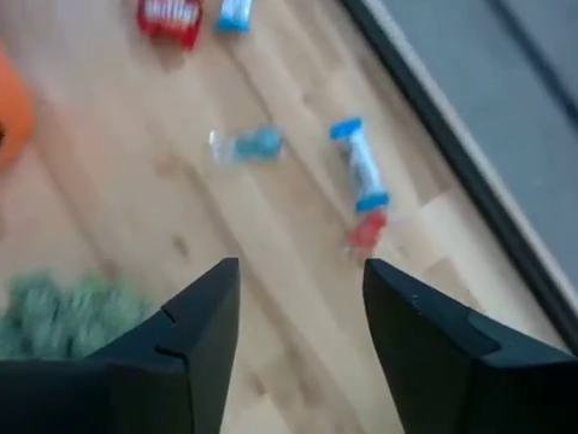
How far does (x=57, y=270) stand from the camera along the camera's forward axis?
34.6 centimetres

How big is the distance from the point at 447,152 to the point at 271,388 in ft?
0.949

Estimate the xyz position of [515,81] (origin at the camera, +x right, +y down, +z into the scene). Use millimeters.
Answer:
(826, -494, 1445)

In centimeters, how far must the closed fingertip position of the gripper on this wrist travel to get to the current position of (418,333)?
3.9

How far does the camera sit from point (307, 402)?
353mm

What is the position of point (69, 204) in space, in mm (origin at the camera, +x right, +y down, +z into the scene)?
(-206, -12, 358)

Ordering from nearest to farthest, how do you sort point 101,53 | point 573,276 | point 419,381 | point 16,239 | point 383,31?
point 419,381, point 16,239, point 101,53, point 383,31, point 573,276

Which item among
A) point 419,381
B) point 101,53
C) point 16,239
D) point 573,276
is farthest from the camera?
point 573,276

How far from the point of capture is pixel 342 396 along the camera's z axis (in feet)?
1.176

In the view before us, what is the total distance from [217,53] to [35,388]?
419 millimetres

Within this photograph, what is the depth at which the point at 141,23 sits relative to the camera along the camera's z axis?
15.21 inches

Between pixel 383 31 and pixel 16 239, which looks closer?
pixel 16 239

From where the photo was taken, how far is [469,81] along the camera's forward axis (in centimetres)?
141.3

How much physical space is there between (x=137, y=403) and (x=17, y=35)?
0.472m

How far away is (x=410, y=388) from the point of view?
8.2 cm

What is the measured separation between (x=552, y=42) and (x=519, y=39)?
0.434 feet

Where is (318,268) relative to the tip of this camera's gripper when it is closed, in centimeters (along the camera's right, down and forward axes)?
(2.1, 3.1, 26.8)

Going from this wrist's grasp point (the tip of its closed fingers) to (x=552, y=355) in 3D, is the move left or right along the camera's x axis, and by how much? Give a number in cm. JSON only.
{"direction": "right", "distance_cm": 3.4}

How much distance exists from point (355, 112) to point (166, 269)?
24.7 cm

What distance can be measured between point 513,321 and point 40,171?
0.480 meters

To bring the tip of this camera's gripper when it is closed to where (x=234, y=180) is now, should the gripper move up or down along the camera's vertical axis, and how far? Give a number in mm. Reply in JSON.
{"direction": "up", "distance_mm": 54}

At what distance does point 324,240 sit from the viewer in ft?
1.258

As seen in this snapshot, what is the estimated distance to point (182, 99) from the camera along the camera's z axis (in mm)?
392

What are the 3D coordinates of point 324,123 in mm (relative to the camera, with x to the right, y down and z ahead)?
(36, -96, 406)

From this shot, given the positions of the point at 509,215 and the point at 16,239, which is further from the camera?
the point at 509,215

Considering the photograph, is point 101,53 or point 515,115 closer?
point 101,53

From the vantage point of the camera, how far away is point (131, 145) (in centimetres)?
37.6
